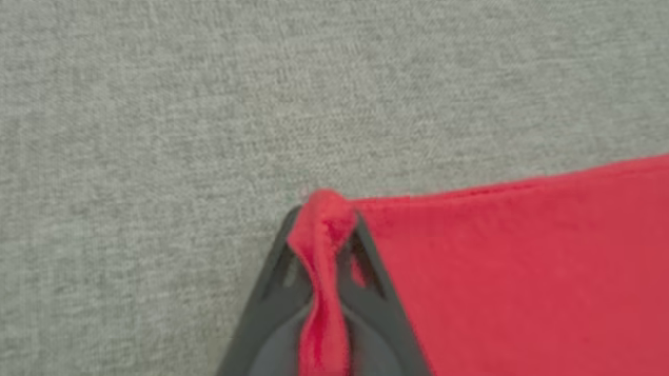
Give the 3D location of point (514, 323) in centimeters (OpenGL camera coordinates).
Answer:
(3.5, -2.6, -10.0)

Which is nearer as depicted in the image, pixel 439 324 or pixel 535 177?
pixel 439 324

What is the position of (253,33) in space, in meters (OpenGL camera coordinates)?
(-0.020, 0.039, -0.129)

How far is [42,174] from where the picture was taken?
10.3 cm

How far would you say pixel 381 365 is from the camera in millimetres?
71

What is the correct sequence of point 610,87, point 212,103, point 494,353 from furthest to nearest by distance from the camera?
point 610,87, point 212,103, point 494,353

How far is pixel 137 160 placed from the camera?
0.354ft

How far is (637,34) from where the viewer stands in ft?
0.488

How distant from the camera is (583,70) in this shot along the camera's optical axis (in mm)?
139

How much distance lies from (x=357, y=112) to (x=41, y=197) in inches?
2.79

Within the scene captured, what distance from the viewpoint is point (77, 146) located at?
107 millimetres

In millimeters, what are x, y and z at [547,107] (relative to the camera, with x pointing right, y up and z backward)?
(53, 20, -131)

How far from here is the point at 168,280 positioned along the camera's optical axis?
0.097 m

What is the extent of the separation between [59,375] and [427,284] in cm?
6.9

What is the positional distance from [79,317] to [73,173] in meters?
0.031

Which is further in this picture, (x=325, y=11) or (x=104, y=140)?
(x=325, y=11)

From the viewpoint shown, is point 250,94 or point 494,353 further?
point 250,94

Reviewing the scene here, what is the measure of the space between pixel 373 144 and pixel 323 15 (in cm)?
4.1

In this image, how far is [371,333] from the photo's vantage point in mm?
75

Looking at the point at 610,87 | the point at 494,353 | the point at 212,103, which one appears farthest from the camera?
the point at 610,87

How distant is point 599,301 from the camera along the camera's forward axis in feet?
0.344
